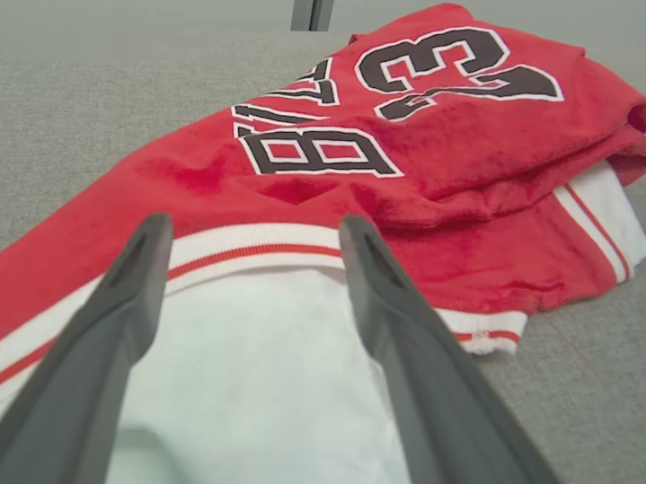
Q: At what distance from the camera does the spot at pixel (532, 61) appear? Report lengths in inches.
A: 9.3 inches or so.
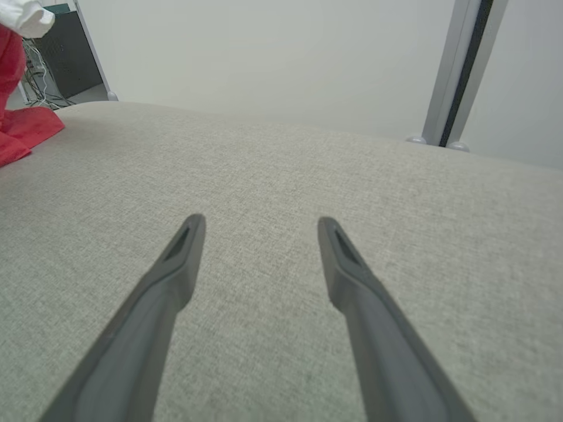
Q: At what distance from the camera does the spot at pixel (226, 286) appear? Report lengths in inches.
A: 6.1 inches or so.
